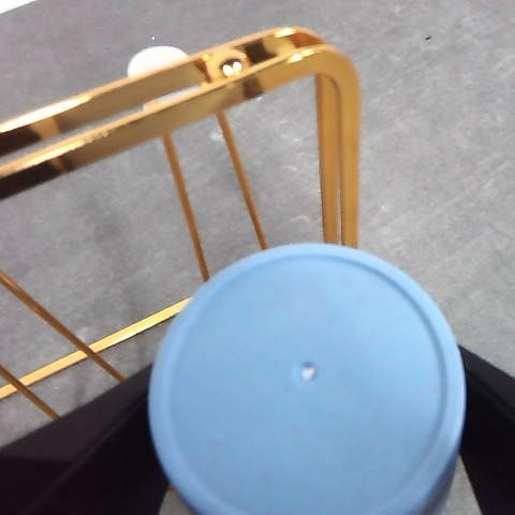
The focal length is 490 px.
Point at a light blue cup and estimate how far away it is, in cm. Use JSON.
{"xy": [307, 386], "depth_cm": 8.7}
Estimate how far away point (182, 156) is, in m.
0.33
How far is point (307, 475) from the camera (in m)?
0.08
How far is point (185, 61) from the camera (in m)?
0.09
